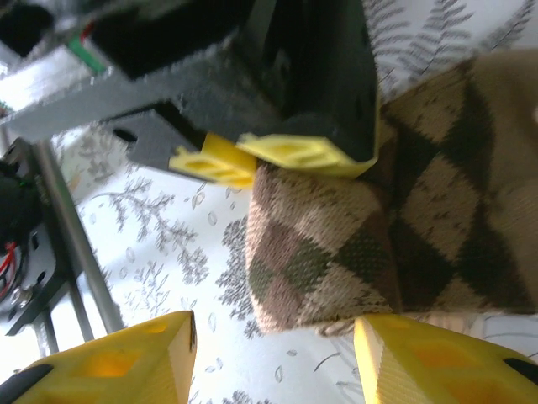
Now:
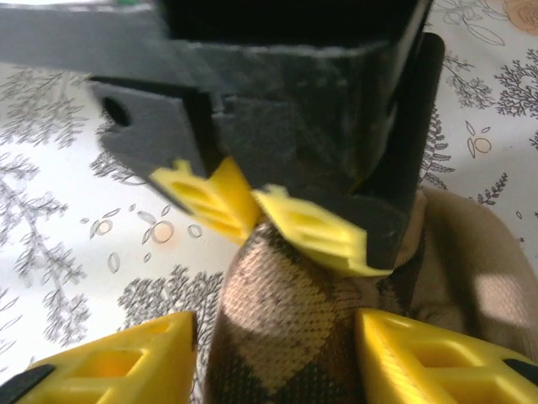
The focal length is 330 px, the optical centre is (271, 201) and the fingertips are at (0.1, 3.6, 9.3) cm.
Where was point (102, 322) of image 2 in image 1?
[216, 261]
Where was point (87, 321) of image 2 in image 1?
[207, 263]
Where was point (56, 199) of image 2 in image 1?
[167, 194]
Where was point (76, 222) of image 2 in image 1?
[182, 203]
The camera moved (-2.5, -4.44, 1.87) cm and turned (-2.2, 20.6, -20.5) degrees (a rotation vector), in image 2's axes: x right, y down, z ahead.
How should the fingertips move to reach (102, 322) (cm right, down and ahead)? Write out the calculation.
Same point in image 1: (216, 261)
Lens distortion: small
Corrected for the turn = (216, 261) rotated by (2.2, -20.6, 20.5) degrees = (64, 207)
Parallax in y = 207 - 322 = -115 px
Pixels from centre = 207 - 201 = 6 px
Depth = (focal length * move down - pixels from centre * move ahead) / parallax = (330 * (-4.44) - 6 * 1.87) / (-115) = (-1465.2 - 11.22) / (-115) = -1476.42 / (-115) = 12.8 cm
Right of the camera = (x - centre x) * depth / focal length = (102 - 271) * 12.8 / 330 = -6.6 cm
Down from the camera = (y - centre y) * depth / focal length = (322 - 201) * 12.8 / 330 = 4.7 cm
Offset = (right, down, depth) - fingertips = (-6.6, 4.7, 12.8) - (0.1, 3.6, 9.3) = (-6.7, 1.1, 3.5) cm
Between the fingers? no
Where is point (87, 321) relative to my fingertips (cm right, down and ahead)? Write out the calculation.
Same point in image 1: (207, 263)
Lens distortion: small
Corrected for the turn = (207, 263) rotated by (2.2, -20.6, 20.5) degrees = (52, 205)
Parallax in y = 205 - 321 = -116 px
Pixels from centre = 205 - 201 = 4 px
Depth = (focal length * move down - pixels from centre * move ahead) / parallax = (330 * (-4.44) - 4 * 1.87) / (-116) = (-1465.2 - 7.48) / (-116) = -1472.68 / (-116) = 12.7 cm
Right of the camera = (x - centre x) * depth / focal length = (87 - 271) * 12.7 / 330 = -7.1 cm
Down from the camera = (y - centre y) * depth / focal length = (321 - 201) * 12.7 / 330 = 4.6 cm
Offset = (right, down, depth) - fingertips = (-7.1, 4.6, 12.7) - (0.1, 3.6, 9.3) = (-7.2, 1.0, 3.4) cm
Between the fingers? no
